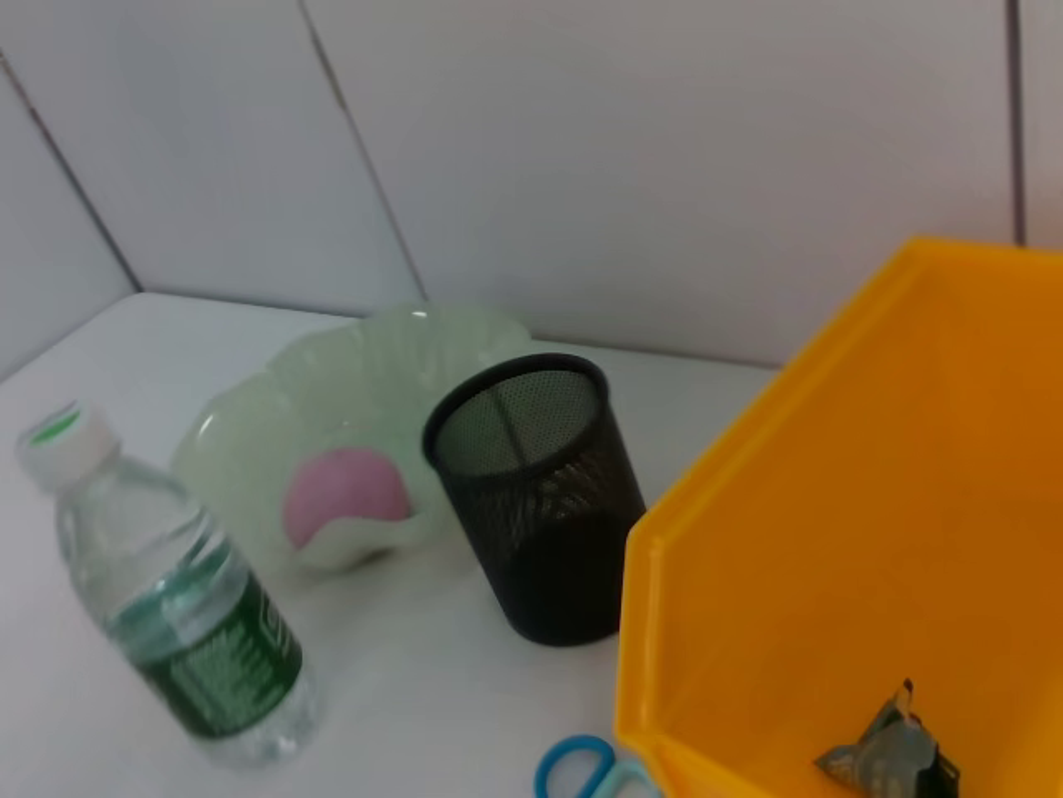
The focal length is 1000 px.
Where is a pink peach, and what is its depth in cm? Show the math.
Pixel: (346, 496)
Opposite edges: (283, 508), (400, 476)
Span in the image = sqrt((400 - 283)^2 + (508 - 476)^2) = 121 px
True span ≈ 6.2 cm
Depth = focal length * true span / span in the image = 1000 * 6.2 / 121 = 51.2 cm
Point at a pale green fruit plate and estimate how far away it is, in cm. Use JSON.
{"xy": [249, 418], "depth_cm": 62.0}
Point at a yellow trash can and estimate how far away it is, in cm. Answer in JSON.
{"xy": [796, 549], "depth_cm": 37.1}
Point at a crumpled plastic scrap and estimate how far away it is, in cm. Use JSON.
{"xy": [889, 758], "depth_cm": 33.5}
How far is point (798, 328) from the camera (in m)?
0.545
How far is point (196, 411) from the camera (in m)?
0.741
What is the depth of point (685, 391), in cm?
57.5
